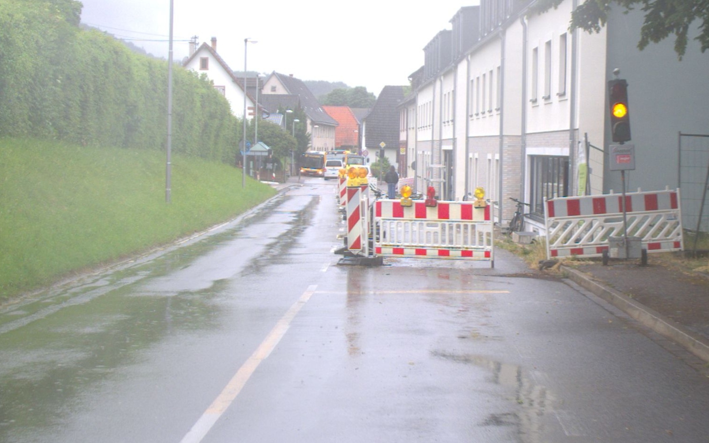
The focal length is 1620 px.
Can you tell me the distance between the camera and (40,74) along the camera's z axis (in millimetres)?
37757

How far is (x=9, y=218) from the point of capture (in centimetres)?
2419

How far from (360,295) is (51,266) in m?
6.53

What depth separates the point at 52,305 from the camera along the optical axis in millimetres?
21795

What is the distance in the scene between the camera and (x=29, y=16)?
3839 centimetres

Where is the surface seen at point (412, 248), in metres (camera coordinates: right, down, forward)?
(0.96, 0.43, 26.63)

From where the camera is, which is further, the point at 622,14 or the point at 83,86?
the point at 83,86

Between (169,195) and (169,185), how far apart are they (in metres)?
4.11

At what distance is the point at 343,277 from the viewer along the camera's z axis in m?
26.8

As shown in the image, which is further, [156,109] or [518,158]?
[156,109]

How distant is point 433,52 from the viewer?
25090 mm

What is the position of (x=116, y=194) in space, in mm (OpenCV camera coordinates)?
(-5113, -568, 34744)

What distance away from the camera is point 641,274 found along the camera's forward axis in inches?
841

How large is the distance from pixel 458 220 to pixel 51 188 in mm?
7620

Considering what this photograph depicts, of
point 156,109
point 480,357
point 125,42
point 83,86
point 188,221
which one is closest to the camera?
point 480,357

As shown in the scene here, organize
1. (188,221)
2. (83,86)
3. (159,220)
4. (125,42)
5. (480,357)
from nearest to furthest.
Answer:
(480,357) < (159,220) < (188,221) < (83,86) < (125,42)

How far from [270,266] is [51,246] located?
4.08m

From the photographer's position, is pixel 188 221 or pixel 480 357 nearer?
pixel 480 357

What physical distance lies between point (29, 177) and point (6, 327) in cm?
935

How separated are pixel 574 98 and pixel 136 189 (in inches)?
402

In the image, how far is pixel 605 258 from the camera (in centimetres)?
2491

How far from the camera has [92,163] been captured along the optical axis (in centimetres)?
3622

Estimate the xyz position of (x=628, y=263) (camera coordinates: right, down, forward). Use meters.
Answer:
(4.03, 0.61, 23.76)
